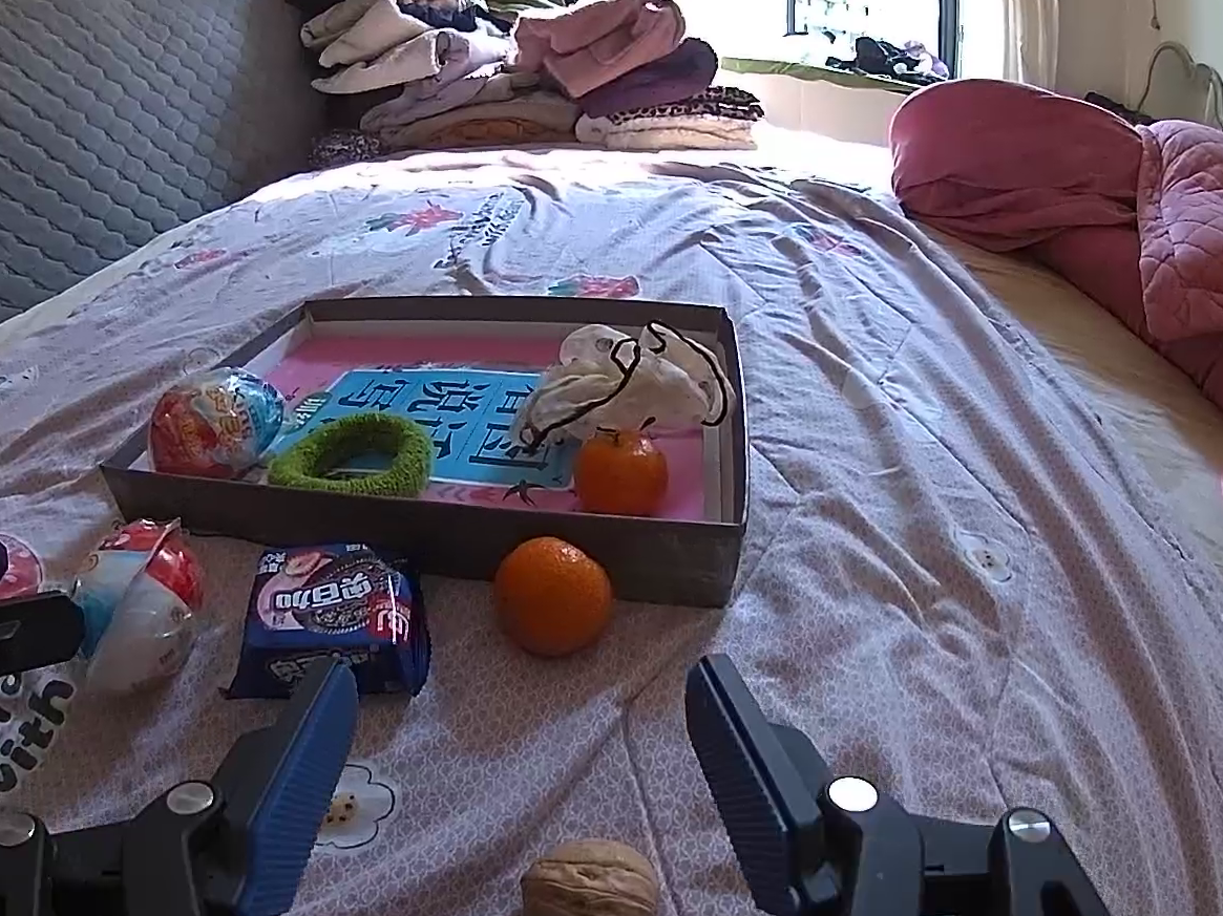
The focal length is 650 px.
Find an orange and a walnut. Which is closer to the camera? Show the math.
Orange: at (552, 593), depth ≈ 20.5 cm
Walnut: at (587, 896), depth ≈ 13.1 cm
Compare the depths: 13.1 < 20.5
Closer to the camera: walnut
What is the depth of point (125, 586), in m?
0.18
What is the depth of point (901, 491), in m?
0.26
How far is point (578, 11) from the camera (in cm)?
100.8
